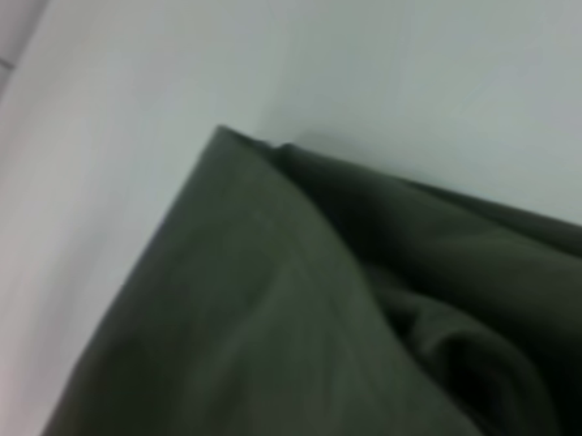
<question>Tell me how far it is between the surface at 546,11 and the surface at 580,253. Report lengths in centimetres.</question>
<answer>10.2</answer>
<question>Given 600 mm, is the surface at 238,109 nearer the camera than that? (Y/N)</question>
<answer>Y</answer>
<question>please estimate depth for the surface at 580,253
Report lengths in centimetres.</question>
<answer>23.9</answer>
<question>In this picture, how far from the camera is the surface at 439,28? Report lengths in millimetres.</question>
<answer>331</answer>
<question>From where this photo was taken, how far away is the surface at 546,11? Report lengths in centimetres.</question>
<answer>28.9</answer>
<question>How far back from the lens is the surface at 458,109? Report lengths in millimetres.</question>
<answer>304</answer>
